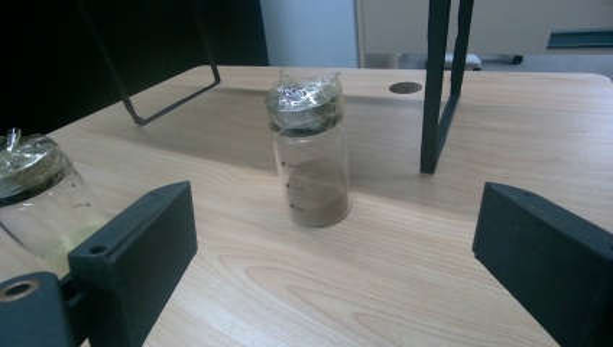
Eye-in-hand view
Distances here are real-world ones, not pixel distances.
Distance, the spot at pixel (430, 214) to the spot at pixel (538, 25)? 147.7 cm
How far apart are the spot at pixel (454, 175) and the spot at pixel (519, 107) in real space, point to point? 22.0 cm
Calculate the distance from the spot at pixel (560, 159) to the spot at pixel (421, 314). 27.8 cm
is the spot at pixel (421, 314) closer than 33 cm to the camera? Yep
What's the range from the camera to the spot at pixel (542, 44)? 135.4 cm
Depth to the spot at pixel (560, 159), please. 37.0 cm
